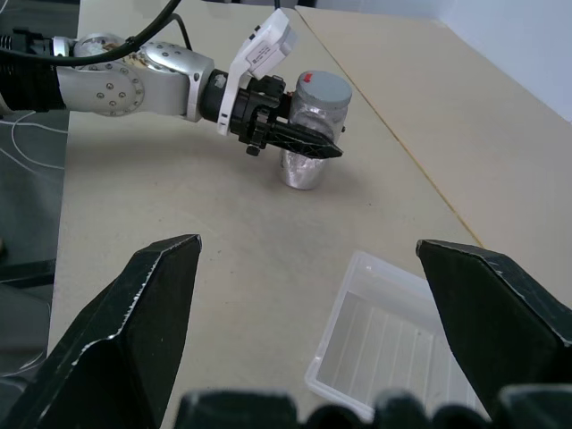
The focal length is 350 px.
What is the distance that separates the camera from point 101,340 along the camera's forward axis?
2.21 inches

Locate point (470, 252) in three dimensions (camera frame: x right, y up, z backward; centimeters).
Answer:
(4.3, -0.9, -8.0)

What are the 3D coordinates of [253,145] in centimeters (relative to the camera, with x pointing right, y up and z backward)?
(-2.6, 6.4, -32.6)

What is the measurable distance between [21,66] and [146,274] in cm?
29.2

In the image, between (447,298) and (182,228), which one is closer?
(447,298)

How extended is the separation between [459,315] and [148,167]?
32.1cm

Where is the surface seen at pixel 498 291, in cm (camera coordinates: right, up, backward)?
(4.3, -1.5, -6.9)

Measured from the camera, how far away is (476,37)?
2.424 ft

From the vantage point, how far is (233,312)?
0.871 ft

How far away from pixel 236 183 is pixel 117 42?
0.160 metres

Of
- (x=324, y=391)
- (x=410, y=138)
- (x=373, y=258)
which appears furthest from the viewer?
(x=410, y=138)

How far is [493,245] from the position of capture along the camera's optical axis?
1.219 ft

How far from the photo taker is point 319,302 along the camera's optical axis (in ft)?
0.938

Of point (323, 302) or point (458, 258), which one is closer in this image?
point (458, 258)

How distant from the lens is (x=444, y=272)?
3.51 inches

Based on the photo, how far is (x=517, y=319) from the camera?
0.064 m

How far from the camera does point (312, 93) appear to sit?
0.300 m

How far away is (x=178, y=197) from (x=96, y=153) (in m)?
0.096

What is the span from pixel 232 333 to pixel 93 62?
23.5 centimetres

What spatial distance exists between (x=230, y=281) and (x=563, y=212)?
427 millimetres

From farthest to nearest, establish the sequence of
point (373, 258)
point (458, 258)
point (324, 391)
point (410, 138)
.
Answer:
point (410, 138) > point (373, 258) > point (324, 391) > point (458, 258)

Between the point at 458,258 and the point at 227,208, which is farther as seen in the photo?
the point at 227,208

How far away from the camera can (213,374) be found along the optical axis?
232mm
